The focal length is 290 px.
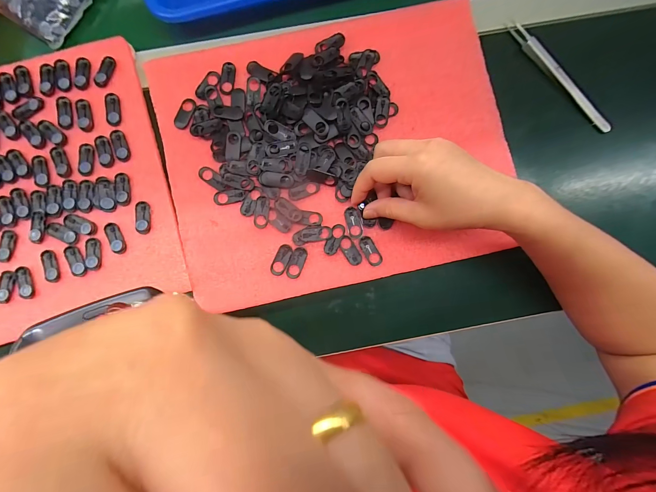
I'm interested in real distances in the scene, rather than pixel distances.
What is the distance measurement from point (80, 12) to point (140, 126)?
0.148m

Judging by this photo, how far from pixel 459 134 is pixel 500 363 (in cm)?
33.0

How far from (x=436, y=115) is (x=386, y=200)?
0.374 feet

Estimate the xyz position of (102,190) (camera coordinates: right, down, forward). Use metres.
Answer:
(-0.218, -0.054, 0.277)

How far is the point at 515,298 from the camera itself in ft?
0.929

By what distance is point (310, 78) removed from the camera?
281 mm

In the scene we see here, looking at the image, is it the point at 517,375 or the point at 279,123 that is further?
the point at 517,375

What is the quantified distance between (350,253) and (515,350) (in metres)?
0.288

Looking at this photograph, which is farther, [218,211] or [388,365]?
[388,365]

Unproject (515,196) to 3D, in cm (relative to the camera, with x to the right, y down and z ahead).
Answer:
(14.2, -3.8, 21.7)

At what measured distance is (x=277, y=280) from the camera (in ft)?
0.922

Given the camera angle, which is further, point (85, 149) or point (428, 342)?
point (428, 342)

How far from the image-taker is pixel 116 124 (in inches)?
11.19

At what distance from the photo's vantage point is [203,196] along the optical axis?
0.284 meters

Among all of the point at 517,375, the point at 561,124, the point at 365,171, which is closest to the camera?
the point at 365,171

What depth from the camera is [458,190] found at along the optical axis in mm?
218

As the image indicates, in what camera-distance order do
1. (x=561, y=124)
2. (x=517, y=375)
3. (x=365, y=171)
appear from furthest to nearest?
(x=517, y=375)
(x=561, y=124)
(x=365, y=171)

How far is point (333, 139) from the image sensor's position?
0.945ft

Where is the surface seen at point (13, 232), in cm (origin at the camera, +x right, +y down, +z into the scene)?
(-30.5, -1.3, 27.7)

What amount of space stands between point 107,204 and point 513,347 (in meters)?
0.513

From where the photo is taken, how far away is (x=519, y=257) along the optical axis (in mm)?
271

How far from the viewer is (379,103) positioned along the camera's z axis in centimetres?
28.9

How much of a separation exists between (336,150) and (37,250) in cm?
30.6
